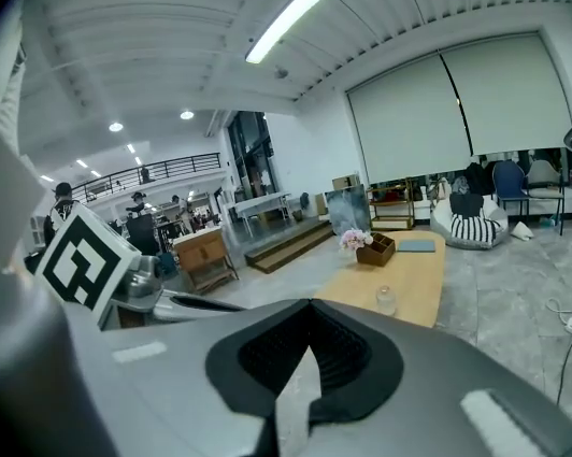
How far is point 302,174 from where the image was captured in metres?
3.562

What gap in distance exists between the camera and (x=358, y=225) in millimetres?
2349

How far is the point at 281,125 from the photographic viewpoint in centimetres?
353.5

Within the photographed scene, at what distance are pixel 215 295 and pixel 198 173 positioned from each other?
274.05 inches

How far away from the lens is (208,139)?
7.211 meters

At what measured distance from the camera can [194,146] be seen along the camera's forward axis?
6920 millimetres

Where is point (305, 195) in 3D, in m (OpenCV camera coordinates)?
(0.420, -0.719, 3.434)

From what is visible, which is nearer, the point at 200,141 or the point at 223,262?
the point at 223,262

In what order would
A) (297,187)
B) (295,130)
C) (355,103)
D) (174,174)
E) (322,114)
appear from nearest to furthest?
(355,103) → (322,114) → (295,130) → (297,187) → (174,174)

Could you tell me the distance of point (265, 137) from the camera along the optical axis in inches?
179.46

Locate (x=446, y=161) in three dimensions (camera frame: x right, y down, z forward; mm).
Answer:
(2146, -905, 1463)

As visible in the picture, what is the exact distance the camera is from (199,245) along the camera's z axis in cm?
187.9

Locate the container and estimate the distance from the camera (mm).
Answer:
(385, 299), 446 mm

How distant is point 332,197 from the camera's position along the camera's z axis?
98.71 inches

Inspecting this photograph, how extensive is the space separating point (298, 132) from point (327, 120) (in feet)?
2.672

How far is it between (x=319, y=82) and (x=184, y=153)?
6.984m

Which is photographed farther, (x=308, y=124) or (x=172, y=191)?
(x=172, y=191)

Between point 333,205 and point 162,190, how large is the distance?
7667 mm
